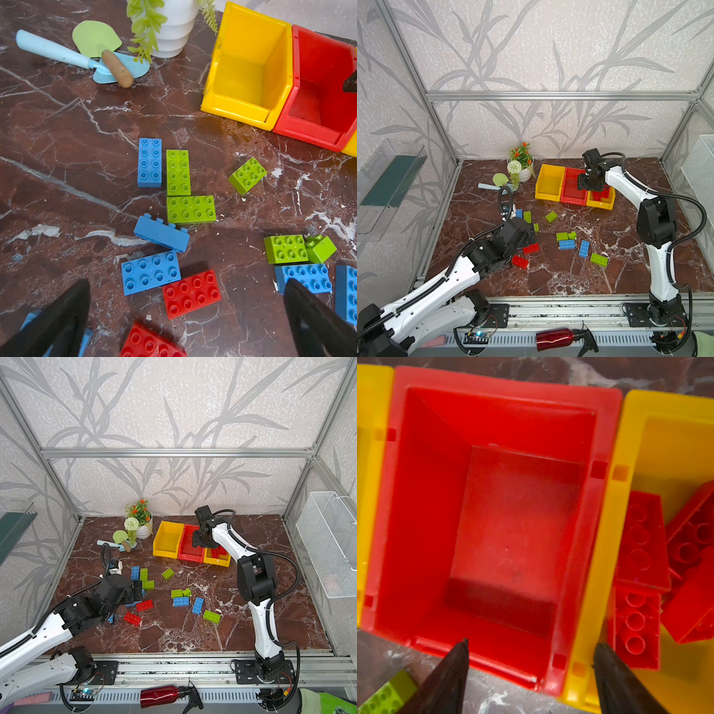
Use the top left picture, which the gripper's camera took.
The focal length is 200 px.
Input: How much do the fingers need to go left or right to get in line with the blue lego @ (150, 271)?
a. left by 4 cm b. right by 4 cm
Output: a
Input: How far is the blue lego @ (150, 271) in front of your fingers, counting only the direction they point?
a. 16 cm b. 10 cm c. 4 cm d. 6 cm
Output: b
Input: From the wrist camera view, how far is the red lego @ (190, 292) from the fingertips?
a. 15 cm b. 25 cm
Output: a
